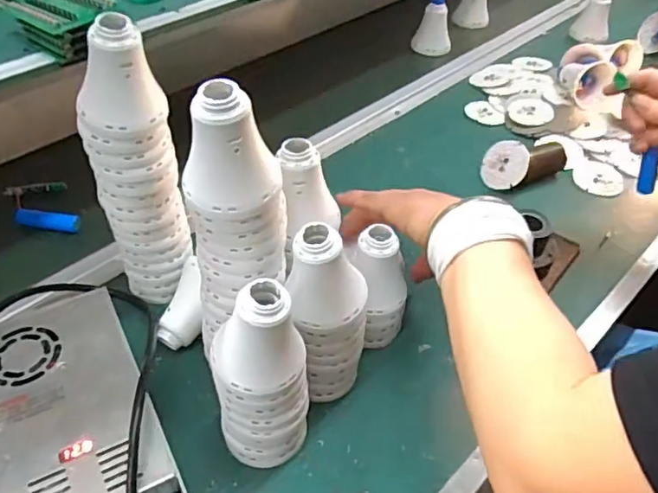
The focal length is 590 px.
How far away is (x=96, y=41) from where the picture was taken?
15.73 inches

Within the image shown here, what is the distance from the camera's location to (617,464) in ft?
0.916

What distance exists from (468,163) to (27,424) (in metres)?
0.569

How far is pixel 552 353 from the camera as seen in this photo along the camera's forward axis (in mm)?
333

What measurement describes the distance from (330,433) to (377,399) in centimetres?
5.4

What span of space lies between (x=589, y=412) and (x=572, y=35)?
3.063 ft

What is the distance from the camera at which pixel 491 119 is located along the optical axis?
83.7 cm

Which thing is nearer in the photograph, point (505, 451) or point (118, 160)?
point (505, 451)

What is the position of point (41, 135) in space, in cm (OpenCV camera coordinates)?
(-39.6, -15.3, 80.4)

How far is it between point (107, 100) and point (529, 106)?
2.058 feet

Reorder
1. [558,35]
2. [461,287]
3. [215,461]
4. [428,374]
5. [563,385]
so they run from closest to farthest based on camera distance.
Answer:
[563,385]
[461,287]
[215,461]
[428,374]
[558,35]

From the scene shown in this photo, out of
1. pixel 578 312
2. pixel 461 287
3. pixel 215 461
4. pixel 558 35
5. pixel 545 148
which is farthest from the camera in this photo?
pixel 558 35

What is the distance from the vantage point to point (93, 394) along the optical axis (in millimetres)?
446

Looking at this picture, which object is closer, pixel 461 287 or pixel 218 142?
pixel 218 142

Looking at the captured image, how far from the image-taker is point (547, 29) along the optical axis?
41.61 inches

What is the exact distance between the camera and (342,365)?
48.1cm

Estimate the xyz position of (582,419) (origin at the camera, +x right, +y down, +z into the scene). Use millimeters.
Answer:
(127, 87, 294)

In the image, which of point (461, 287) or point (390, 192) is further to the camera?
point (390, 192)

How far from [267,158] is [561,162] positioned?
489 mm

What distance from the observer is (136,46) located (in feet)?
1.357

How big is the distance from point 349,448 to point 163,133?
296 millimetres

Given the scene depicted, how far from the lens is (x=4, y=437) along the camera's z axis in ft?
1.372

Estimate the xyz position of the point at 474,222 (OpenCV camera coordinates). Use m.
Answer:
(0.112, -0.018, 0.453)
